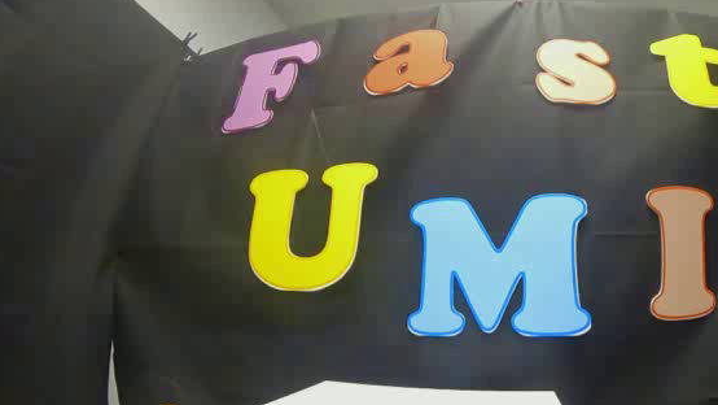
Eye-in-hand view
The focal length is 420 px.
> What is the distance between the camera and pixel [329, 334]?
32.4 in or so.
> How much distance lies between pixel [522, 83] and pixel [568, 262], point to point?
Estimated: 18.5 in.
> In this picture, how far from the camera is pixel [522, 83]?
That's 34.1 in.
